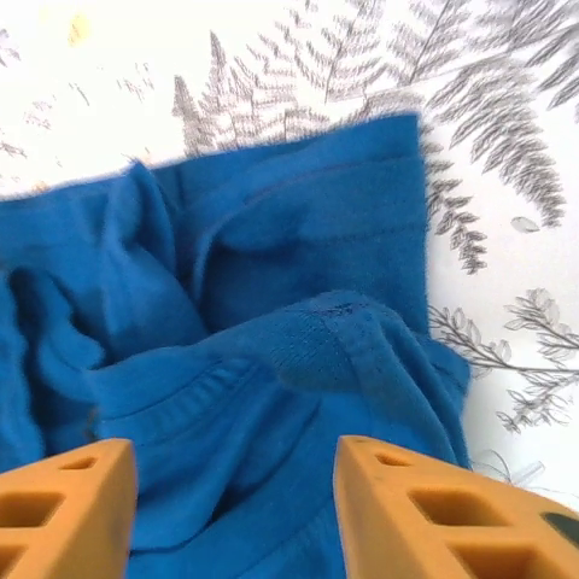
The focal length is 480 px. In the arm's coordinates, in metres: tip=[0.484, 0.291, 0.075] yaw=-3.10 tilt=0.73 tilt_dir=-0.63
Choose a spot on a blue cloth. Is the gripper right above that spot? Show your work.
Blue cloth: at (227, 302)
Going straight down, the gripper lands at: (309, 419)
Error right in the image ≈ -0.033 m
Error up in the image ≈ 0.028 m
Image right, in the arm's axes = (cos(yaw), sin(yaw)) = (cos(-3.10), sin(-3.10)) = (-0.999, -0.042)
Image up, in the arm's axes = (-sin(yaw), cos(yaw)) = (0.042, -0.999)
Move = error right × image right + error up × image up = -0.033 × (-0.999, -0.042) + 0.028 × (0.042, -0.999) = (0.034, -0.027) m
Goal = tip + move = (0.484, 0.291) + (0.034, -0.027) = (0.518, 0.264) m
Distance to move = √(0.034² + (-0.027)²) = 0.043 m
Lined up (within 0.02 m)? 0.043 ≥ 0.02, so no
